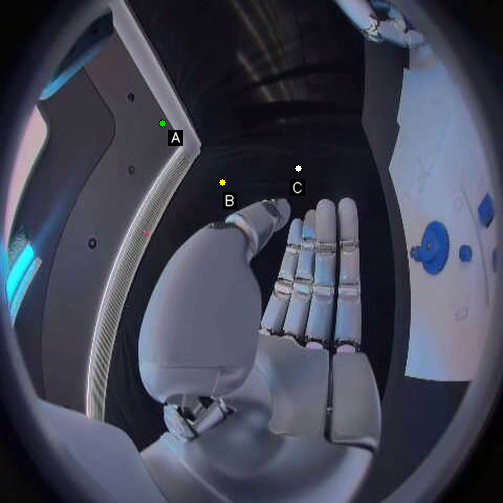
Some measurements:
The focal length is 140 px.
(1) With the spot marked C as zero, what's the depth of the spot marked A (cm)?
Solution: 29.5 cm
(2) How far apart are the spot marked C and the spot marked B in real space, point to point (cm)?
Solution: 61.0 cm
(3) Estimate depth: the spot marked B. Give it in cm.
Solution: 110.3 cm
